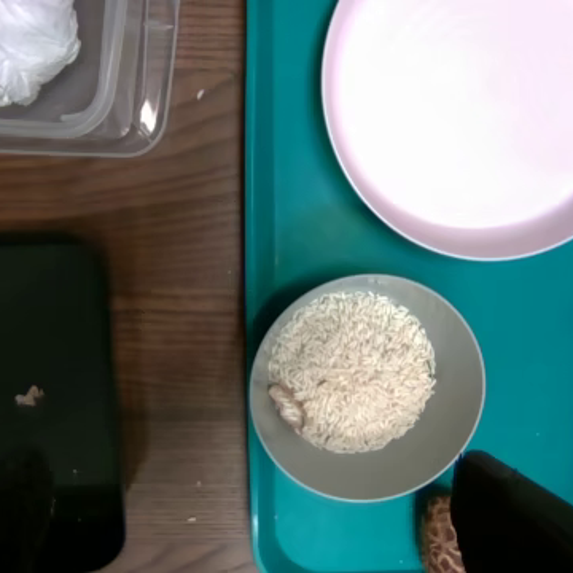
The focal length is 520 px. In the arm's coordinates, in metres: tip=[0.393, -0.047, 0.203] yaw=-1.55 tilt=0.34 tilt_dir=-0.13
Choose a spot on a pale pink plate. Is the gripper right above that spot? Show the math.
Pale pink plate: at (498, 97)
Where the gripper would land: (235, 302)
Offset right in the picture ≈ 0.146 m
Offset up in the picture ≈ 0.117 m
Picture right, in the arm's axes = (cos(yaw), sin(yaw)) = (cos(-1.55), sin(-1.55)) = (0.021, -1.000)
Picture up, in the arm's axes = (-sin(yaw), cos(yaw)) = (1.000, 0.021)
Move = offset right × picture right + offset up × picture up = 0.146 × (0.021, -1.000) + 0.117 × (1.000, 0.021) = (0.120, -0.144) m
Target = tip + move = (0.393, -0.047) + (0.120, -0.144) = (0.513, -0.191) m
Length of the move = √(0.120² + (-0.144)²) = 0.187 m
Lined up (within 0.02 m)? 0.187 ≥ 0.02, so no
